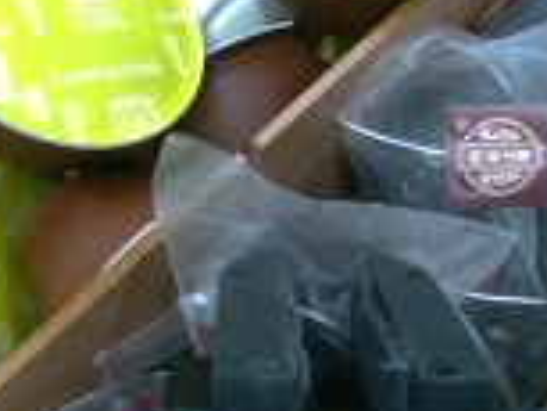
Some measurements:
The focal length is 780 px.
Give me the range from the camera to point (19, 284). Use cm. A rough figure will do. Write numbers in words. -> sixteen centimetres
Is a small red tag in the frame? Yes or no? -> yes
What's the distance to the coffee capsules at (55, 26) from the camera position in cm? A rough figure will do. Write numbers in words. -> fourteen centimetres
